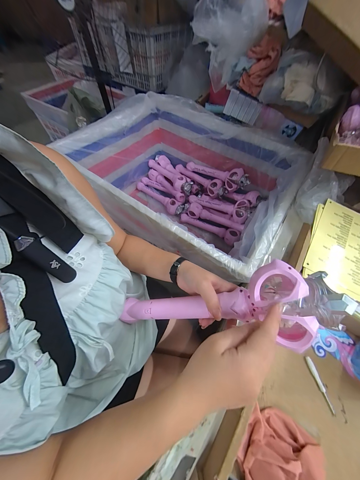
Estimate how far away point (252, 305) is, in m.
0.247
